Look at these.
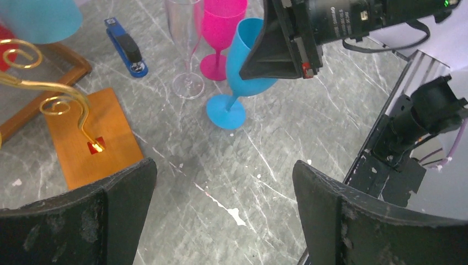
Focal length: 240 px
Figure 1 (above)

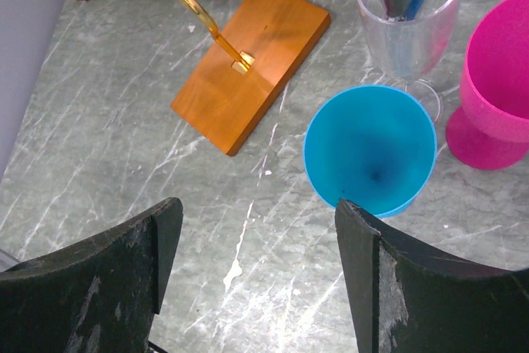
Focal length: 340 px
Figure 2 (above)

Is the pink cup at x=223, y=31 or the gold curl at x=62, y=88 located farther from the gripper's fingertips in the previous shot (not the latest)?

The pink cup

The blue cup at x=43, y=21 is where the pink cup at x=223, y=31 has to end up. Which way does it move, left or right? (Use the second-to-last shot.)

Left

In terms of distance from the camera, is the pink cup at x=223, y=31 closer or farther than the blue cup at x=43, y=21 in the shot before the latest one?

Farther

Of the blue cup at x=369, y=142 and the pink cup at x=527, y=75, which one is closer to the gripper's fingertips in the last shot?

The blue cup

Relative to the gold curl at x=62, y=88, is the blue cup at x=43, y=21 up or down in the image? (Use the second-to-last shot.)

Up

